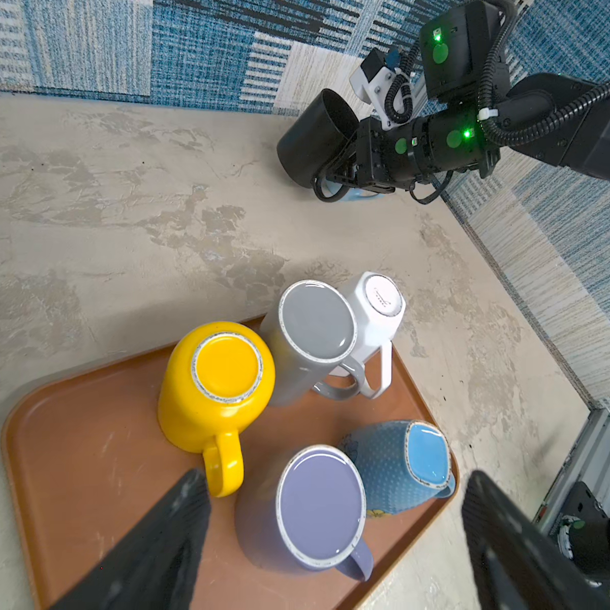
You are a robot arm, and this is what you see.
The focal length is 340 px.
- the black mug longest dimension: 5.1in
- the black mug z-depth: 17.5in
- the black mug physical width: 2.7in
